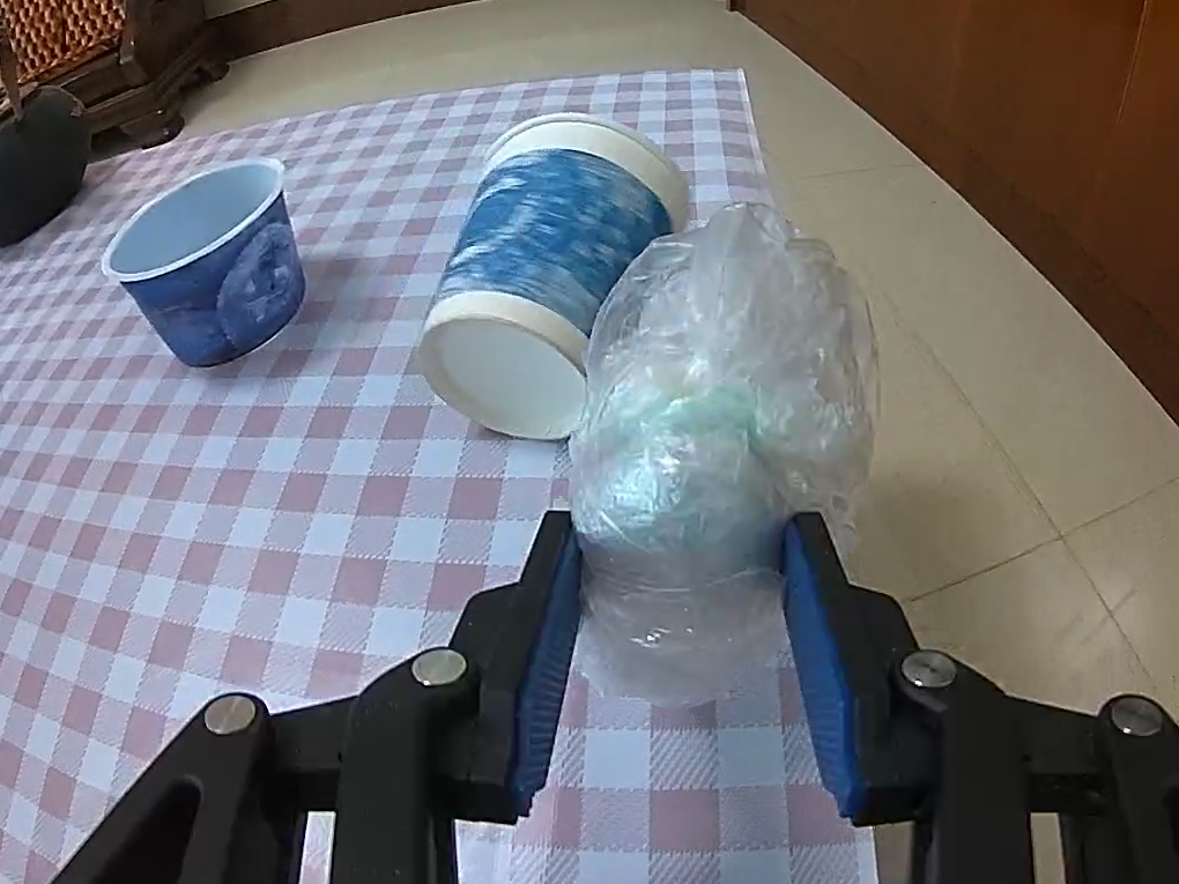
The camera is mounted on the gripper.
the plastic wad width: 0.05 m.
